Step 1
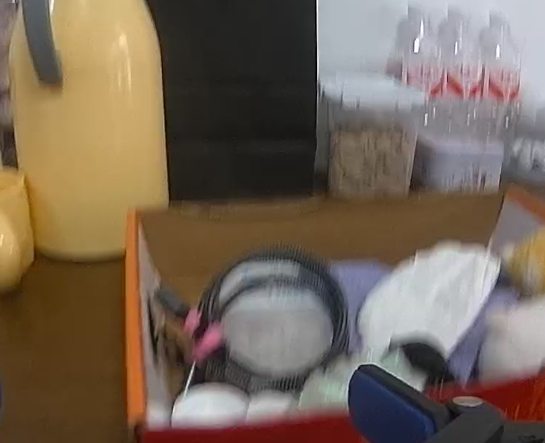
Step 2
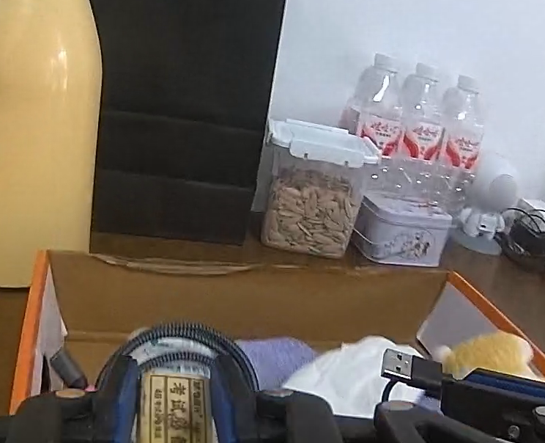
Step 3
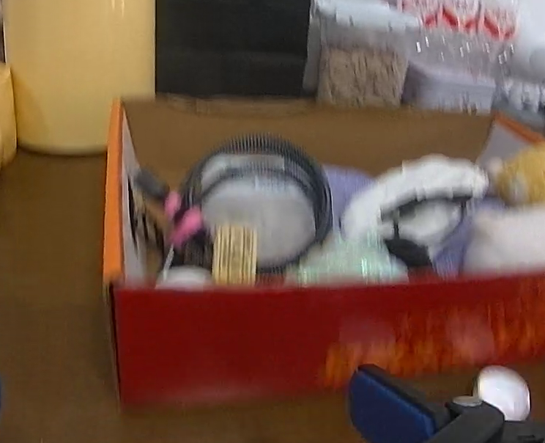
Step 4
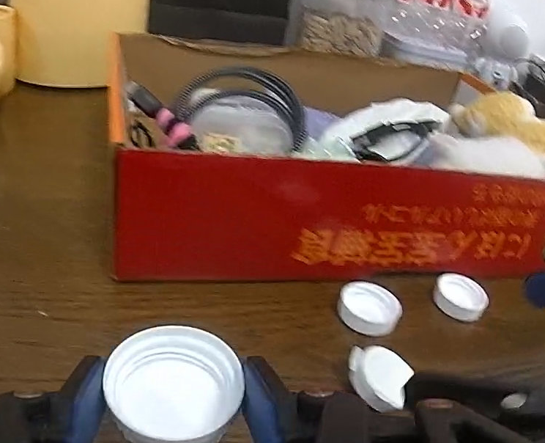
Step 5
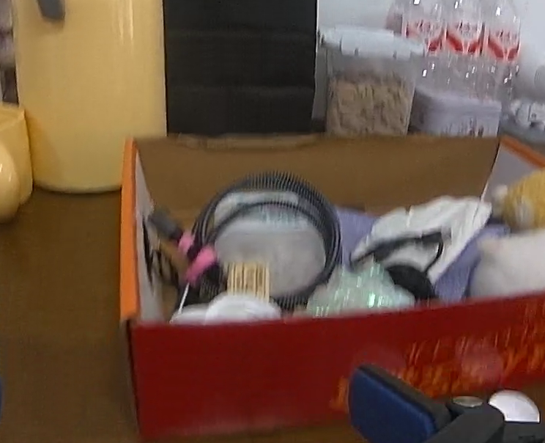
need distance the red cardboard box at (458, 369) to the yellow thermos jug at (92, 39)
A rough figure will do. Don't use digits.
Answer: three hundred sixty-six millimetres
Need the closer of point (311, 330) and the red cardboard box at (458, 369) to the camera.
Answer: point (311, 330)
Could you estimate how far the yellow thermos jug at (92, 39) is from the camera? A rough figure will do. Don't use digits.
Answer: four hundred eighteen millimetres
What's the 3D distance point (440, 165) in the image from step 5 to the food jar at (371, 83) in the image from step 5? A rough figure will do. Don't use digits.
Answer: one hundred seventy-nine millimetres
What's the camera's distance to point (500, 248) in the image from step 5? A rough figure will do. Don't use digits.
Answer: two hundred eighty-three millimetres
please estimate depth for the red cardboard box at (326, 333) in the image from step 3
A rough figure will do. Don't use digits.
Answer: two hundred twenty millimetres
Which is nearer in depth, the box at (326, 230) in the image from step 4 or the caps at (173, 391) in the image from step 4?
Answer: the caps
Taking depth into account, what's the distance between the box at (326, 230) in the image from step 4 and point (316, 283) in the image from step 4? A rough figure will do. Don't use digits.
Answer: thirty-four millimetres
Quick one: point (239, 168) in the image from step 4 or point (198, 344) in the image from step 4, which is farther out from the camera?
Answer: point (239, 168) in the image from step 4
